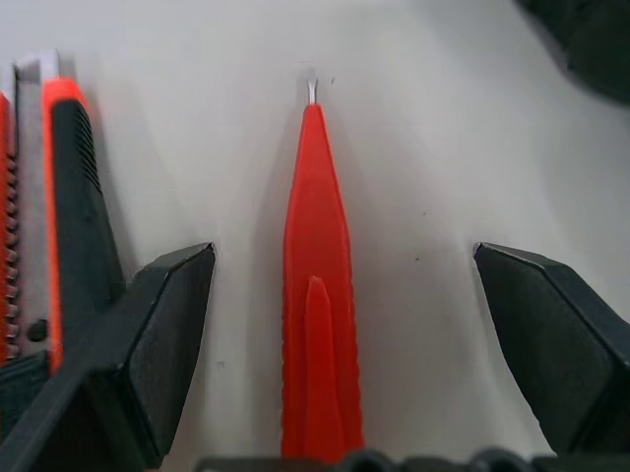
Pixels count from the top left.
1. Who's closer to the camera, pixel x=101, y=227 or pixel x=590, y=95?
pixel x=101, y=227
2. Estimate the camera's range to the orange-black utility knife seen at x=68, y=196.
~10 centimeters
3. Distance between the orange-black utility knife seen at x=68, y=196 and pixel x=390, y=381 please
~9 centimeters
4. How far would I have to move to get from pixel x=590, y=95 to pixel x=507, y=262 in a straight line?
~8 centimeters
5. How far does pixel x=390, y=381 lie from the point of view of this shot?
~9 centimeters
